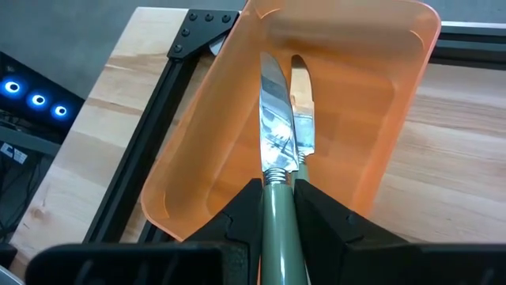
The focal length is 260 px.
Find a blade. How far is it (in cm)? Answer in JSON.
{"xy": [278, 150], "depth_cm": 10.6}
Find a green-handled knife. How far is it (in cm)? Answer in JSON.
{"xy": [283, 269], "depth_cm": 7.7}
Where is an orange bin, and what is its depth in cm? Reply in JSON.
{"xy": [362, 40], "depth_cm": 18.5}
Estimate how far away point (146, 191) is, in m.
0.162
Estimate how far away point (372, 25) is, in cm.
16.8
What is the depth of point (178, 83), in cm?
25.4
